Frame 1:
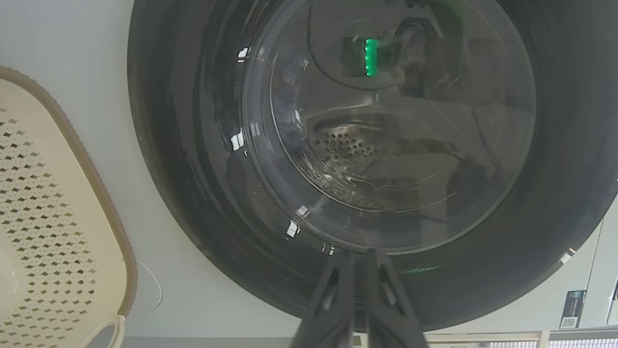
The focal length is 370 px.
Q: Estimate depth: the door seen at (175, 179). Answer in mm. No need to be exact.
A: 428
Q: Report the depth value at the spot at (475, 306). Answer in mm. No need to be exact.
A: 395
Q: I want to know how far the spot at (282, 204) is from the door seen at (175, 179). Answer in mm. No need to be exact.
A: 126
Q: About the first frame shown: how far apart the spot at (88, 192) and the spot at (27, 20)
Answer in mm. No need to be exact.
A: 202
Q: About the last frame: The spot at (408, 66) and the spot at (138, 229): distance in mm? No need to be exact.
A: 405
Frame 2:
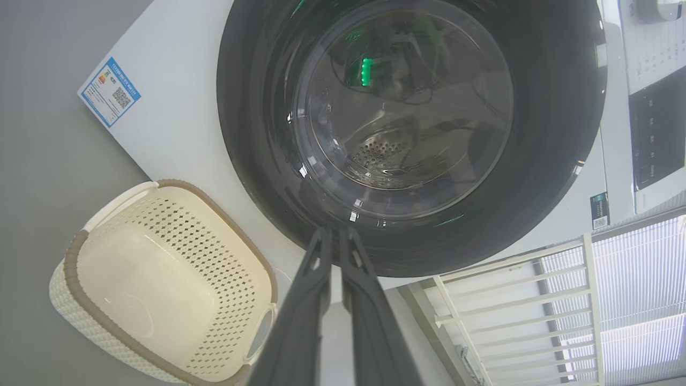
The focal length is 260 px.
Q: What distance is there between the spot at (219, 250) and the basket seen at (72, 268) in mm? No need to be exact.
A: 252
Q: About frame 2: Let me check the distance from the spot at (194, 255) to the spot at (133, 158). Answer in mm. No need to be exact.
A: 218
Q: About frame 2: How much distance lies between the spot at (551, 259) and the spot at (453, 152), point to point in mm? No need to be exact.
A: 1136
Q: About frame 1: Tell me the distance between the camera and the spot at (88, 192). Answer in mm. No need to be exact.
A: 480
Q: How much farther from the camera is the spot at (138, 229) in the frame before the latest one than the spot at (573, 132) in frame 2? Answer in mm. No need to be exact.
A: 200
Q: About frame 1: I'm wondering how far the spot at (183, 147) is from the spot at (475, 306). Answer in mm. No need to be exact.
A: 378
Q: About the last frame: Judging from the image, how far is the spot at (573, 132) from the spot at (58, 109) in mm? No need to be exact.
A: 761
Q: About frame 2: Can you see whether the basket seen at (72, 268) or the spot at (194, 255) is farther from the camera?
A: spot at (194, 255)
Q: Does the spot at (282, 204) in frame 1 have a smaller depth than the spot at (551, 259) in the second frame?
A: yes
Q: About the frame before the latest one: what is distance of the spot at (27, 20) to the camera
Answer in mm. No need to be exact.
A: 468
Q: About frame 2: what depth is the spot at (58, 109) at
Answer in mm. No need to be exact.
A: 393
